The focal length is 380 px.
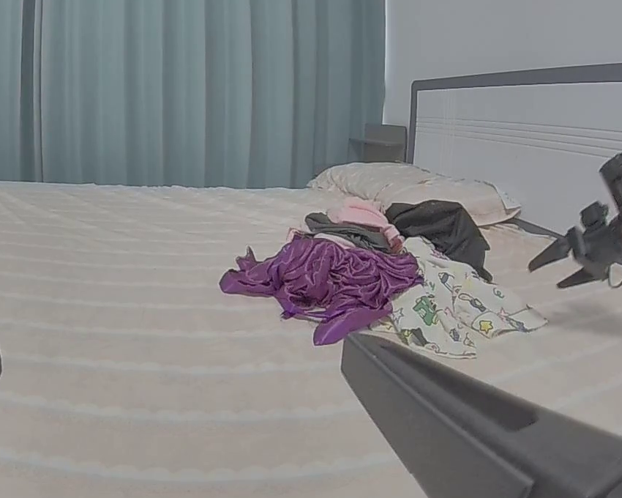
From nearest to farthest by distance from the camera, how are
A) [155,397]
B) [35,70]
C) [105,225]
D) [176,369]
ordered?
[155,397] → [176,369] → [105,225] → [35,70]

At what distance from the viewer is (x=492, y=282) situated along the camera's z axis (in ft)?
2.69

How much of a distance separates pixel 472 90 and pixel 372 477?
1298 millimetres

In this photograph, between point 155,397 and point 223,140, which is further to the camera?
point 223,140

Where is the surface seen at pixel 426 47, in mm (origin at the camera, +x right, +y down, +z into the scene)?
(541, -805, 1521)

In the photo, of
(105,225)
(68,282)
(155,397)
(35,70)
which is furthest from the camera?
(35,70)

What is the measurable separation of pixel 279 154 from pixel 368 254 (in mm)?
1218

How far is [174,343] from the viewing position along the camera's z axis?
49.6 cm

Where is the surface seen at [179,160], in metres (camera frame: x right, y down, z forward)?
(-0.583, -0.392, 1.620)

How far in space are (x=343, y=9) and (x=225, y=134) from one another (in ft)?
2.88

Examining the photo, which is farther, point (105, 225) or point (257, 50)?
point (257, 50)

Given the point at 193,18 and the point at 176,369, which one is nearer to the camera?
the point at 176,369

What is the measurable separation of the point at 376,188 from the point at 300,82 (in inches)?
32.41

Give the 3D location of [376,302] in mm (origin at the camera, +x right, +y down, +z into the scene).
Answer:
(97, 78, 595)

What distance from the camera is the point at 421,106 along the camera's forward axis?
158.1cm

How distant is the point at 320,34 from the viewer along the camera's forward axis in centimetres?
171.0

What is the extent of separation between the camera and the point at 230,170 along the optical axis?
1716 mm

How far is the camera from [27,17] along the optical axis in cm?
117.2

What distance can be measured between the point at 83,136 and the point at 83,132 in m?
0.02

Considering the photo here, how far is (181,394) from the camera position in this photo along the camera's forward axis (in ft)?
1.34

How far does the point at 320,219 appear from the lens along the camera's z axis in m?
0.81

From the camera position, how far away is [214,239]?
90.2 centimetres

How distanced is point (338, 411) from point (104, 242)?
63.5 centimetres
